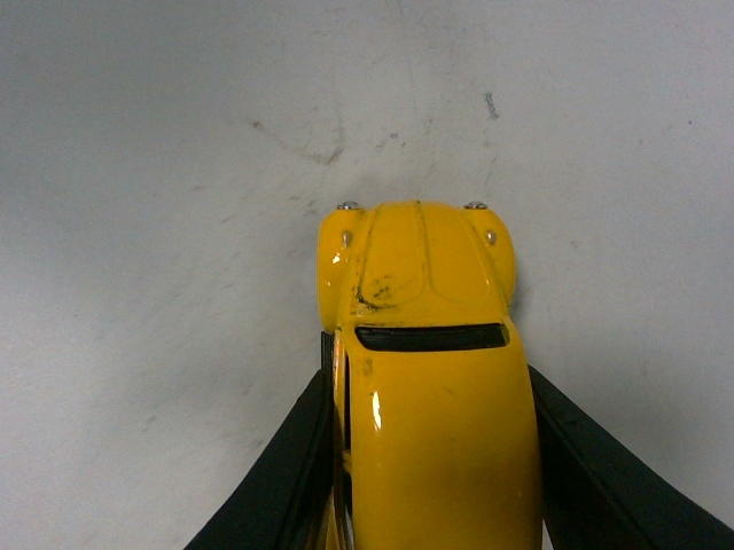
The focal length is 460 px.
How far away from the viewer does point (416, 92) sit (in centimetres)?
13.9

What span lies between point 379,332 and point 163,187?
0.073 m

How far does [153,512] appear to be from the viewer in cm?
10.0

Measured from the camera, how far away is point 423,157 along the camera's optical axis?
13.4cm

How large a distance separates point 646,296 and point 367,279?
0.093 meters

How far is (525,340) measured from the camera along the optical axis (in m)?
0.125

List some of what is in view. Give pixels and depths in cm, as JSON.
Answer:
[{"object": "toy", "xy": [424, 379], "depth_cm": 8.0}]

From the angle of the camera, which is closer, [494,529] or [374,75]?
[494,529]

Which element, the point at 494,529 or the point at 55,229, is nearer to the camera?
the point at 494,529

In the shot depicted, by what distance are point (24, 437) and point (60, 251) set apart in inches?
1.71

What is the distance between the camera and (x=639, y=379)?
127 millimetres

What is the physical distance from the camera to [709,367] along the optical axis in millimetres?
132

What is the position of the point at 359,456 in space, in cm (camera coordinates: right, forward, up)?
(-0.1, 7.6, -3.0)

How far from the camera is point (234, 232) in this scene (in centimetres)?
11.9

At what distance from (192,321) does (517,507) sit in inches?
3.22

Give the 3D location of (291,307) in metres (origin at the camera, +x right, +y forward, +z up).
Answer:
(-0.019, 0.117, -0.007)

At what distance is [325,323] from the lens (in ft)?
0.329

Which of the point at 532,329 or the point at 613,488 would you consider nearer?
the point at 613,488
